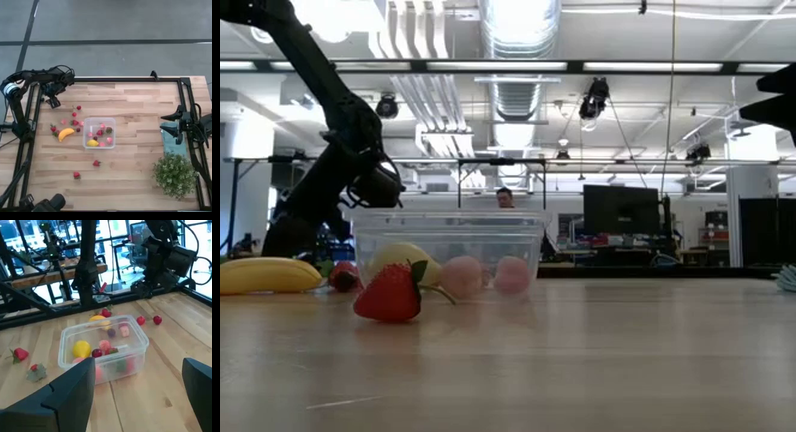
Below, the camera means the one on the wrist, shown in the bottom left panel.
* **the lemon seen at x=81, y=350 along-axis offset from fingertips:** 30.1 centimeters.
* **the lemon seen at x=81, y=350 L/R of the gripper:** Left.
